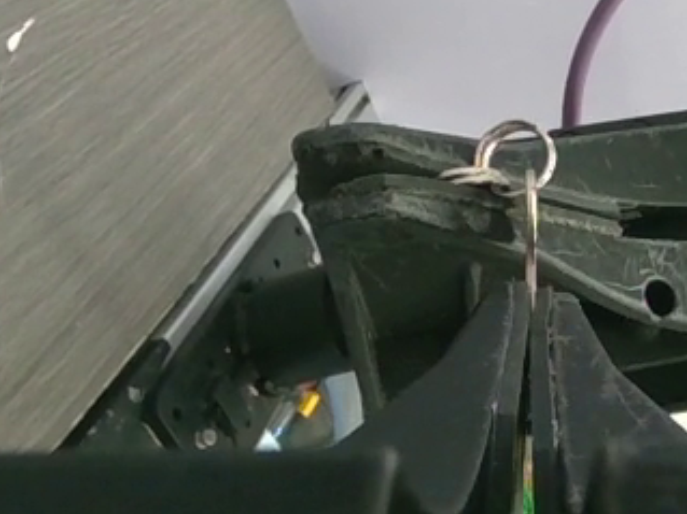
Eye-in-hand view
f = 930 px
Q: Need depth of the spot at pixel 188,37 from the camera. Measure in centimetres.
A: About 59cm
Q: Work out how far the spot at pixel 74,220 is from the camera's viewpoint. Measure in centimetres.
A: About 47cm
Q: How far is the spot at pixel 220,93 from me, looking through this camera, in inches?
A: About 24in
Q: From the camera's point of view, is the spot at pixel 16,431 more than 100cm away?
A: No
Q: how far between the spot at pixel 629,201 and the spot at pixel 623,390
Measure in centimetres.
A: About 10cm
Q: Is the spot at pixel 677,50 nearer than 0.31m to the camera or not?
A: No
